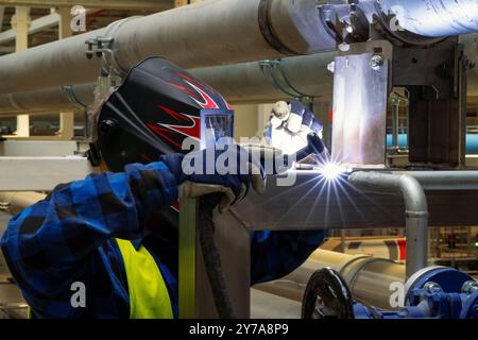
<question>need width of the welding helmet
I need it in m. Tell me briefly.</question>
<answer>I'd put it at 0.23 meters.</answer>
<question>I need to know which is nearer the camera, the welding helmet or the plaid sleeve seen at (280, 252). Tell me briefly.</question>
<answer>Looks like the welding helmet.</answer>
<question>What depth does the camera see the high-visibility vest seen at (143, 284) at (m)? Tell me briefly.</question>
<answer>Close to 3.08 meters.</answer>
